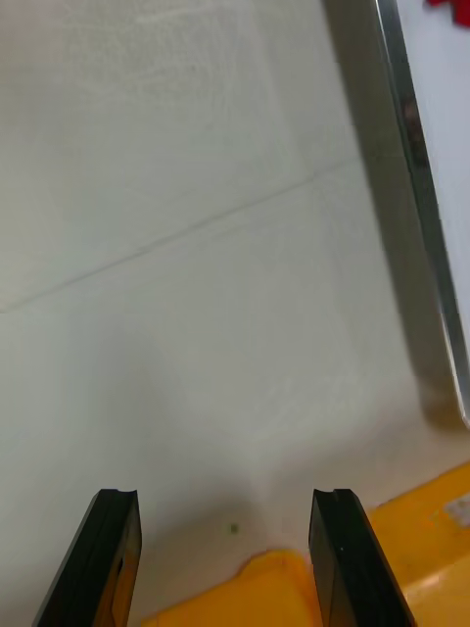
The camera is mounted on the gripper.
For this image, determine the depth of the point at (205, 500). about 243 mm
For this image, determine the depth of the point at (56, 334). about 202 mm
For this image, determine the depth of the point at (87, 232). about 193 mm
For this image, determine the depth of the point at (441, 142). about 220 mm
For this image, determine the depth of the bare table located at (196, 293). about 212 mm
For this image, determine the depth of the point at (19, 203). about 184 mm
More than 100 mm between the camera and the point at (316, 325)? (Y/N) Y
